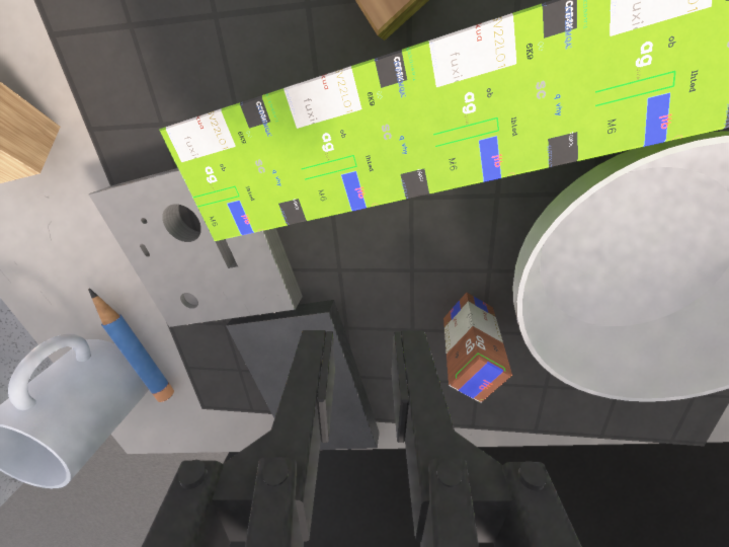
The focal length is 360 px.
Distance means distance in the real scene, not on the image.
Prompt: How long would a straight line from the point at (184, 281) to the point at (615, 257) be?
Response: 277 mm

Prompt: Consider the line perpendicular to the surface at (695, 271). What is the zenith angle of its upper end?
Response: 0°

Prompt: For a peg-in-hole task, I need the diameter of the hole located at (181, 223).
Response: 26 mm

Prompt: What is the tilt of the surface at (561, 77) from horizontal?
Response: 0°

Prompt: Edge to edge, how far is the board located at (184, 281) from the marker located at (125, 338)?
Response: 53 mm

